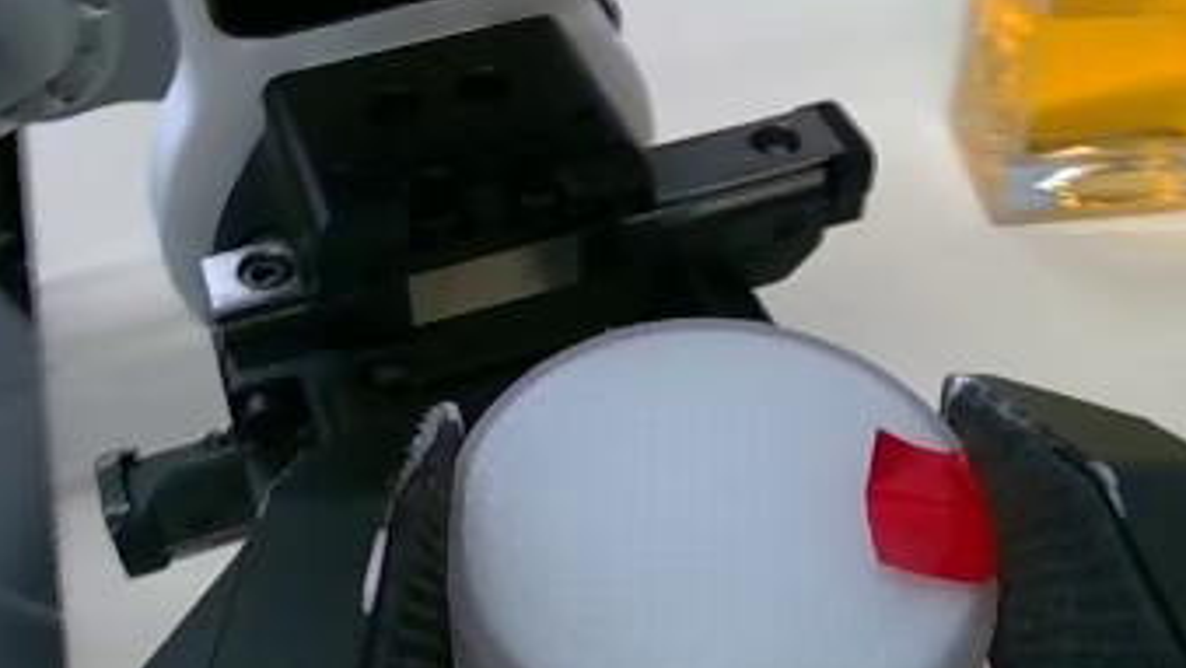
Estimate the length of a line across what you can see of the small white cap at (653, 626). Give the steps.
Real span ≈ 3.4 cm
Endpoints: (456, 626), (988, 626)
Span in pixels = 988 - 456 = 532 px
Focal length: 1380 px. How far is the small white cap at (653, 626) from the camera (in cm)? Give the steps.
Depth = focal length * real span / span in pixels = 1380 * 3.4 / 532 = 8.8 cm
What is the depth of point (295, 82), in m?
0.144
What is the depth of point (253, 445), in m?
0.145
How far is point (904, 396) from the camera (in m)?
0.103
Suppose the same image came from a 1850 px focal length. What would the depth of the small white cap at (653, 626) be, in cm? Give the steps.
Depth = focal length * real span / span in pixels = 1850 * 3.4 / 532 = 11.8 cm
